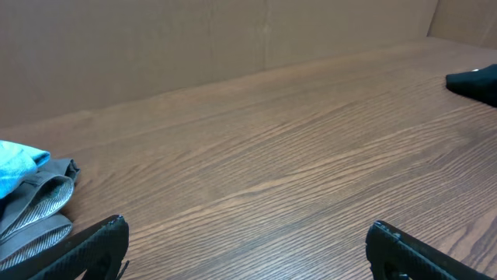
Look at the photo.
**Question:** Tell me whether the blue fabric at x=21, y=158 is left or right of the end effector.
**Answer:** left

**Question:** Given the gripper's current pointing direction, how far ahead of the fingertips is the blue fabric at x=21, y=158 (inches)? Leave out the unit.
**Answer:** 5.5

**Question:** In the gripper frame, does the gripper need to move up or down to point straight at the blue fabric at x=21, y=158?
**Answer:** down

